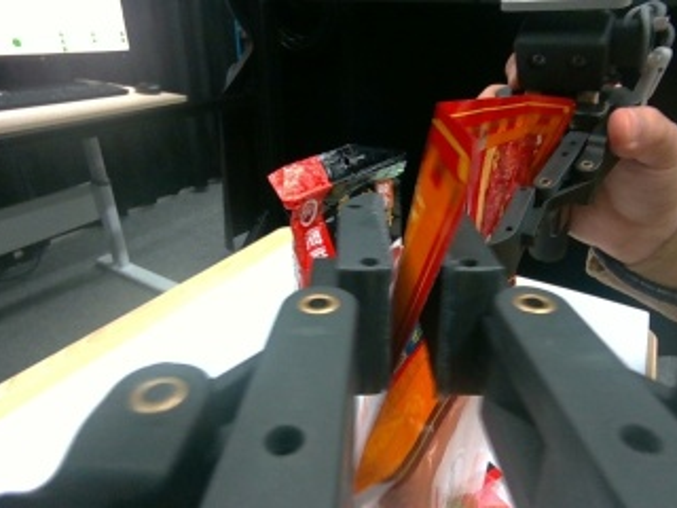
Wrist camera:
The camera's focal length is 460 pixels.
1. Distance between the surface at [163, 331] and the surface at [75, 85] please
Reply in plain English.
About 139.8 cm apart.
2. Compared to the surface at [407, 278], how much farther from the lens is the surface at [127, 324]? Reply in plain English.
49.0 cm.
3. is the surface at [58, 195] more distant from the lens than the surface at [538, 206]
Yes.
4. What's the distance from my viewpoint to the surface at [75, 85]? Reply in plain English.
I'd say 158.6 cm.
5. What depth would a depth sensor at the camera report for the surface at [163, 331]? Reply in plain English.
About 55.1 cm from the camera.
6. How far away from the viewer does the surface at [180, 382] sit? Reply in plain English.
The camera is 6.2 cm from the surface at [180, 382].
